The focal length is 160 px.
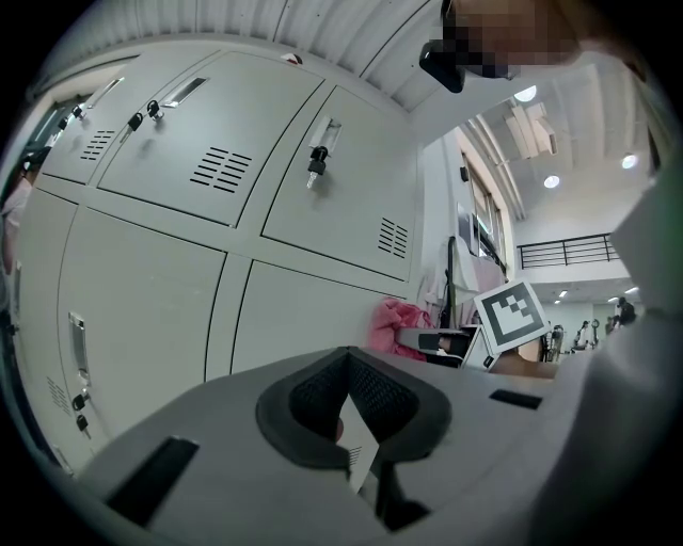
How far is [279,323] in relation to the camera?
0.612ft

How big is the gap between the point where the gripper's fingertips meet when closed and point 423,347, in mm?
127

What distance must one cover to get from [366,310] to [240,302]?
0.177m

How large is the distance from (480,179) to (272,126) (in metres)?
5.346

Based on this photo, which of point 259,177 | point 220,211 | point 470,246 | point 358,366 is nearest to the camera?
point 358,366

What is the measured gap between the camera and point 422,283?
977 mm

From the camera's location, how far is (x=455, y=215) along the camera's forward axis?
1.343m

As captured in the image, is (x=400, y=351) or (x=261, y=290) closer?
(x=261, y=290)

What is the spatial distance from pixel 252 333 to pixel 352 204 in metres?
0.234

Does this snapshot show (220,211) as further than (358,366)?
Yes

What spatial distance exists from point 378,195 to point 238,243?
0.791 feet

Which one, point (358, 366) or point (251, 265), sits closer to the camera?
point (358, 366)

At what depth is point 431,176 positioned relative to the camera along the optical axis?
1.219 metres

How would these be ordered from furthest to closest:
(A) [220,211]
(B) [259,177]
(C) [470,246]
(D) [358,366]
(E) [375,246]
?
(C) [470,246] → (E) [375,246] → (B) [259,177] → (A) [220,211] → (D) [358,366]

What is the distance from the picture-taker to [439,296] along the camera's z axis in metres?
0.806

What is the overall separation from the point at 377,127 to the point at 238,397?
0.476 metres

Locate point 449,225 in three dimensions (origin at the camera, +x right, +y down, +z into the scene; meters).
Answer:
(0.968, -0.408, 1.295)

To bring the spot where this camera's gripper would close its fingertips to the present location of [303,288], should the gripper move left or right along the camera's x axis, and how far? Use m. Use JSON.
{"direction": "left", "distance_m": 0.061}

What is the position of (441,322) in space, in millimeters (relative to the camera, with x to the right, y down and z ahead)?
(524, 286, 770)

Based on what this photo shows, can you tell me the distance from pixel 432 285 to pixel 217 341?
99.0 centimetres

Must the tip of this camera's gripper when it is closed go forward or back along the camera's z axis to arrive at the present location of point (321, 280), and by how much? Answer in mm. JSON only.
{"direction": "forward", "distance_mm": 107}

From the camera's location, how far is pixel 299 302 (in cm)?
20.1

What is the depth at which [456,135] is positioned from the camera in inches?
76.68

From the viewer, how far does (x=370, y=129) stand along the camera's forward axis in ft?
0.944

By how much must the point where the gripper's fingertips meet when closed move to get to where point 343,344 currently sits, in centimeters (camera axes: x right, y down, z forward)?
(-1.0, 5.8, 11.4)

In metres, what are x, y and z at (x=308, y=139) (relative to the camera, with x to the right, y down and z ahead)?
(-0.058, -0.217, 0.220)

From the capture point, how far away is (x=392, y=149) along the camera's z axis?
12.28 inches
